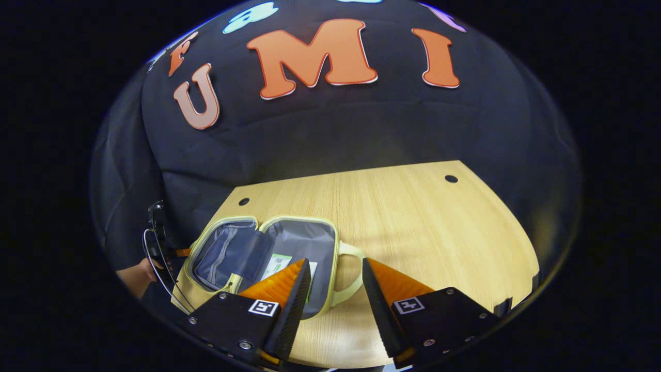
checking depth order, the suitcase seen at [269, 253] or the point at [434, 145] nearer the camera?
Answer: The nearer one is the suitcase seen at [269, 253].
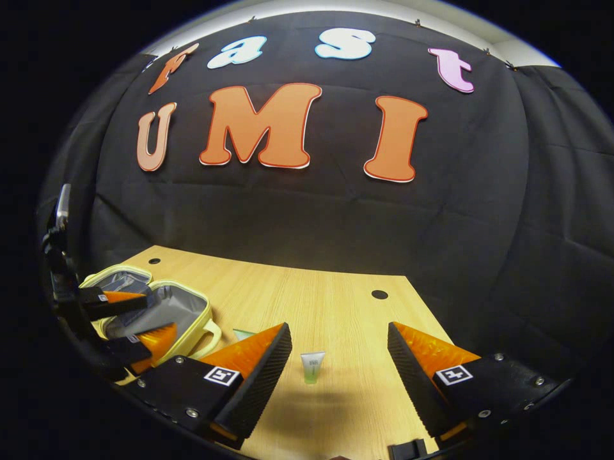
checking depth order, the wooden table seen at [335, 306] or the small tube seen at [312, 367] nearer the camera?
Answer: The nearer one is the small tube.
